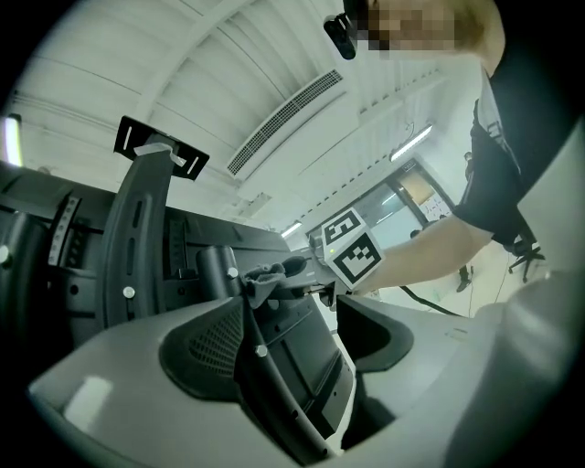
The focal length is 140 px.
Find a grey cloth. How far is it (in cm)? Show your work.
Position in the image: (260, 280)
Endpoints: (256, 267), (271, 293)
Size in pixels = √((271 - 256)² + (293 - 267)²) = 30 px
Actual size ≈ 4.1 cm
Distance from the camera = focal length · actual size / size in pixels = 140 · 4.1 / 30 = 19.1 cm
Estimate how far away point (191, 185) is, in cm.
140.7
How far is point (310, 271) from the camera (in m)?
0.191
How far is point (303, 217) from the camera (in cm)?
361.2
